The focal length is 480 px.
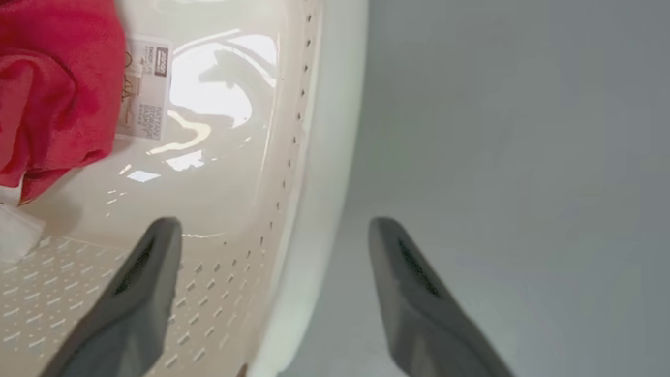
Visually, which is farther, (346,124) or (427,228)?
(427,228)

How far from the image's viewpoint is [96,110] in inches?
10.01

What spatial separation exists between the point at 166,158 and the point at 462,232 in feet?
0.620

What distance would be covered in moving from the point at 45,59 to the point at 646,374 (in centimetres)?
40.3

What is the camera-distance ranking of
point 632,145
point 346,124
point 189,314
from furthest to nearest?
1. point 632,145
2. point 189,314
3. point 346,124

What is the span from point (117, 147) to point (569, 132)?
0.877 feet

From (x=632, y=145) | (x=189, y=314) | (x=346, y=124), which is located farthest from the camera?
(x=632, y=145)

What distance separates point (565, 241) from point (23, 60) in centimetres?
32.0

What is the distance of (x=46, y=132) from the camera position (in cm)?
24.4

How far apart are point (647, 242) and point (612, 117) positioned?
0.255 ft

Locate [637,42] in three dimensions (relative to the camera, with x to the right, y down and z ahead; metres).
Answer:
(0.160, -0.078, 0.278)

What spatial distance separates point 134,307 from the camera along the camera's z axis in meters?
0.085

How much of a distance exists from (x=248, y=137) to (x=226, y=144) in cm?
1.5

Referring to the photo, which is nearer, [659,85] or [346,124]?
[346,124]

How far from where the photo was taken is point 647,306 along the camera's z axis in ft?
1.017

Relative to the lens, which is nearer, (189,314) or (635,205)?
(189,314)

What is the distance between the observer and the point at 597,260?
0.998 feet

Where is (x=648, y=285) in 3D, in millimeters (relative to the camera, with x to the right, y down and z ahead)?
(185, 58, 307)

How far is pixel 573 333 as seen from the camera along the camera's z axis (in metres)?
0.313

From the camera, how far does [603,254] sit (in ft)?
0.995

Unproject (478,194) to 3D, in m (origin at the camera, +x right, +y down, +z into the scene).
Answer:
(0.084, 0.004, 0.298)

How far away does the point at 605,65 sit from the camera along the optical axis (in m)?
0.281

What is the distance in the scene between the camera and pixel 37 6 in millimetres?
236
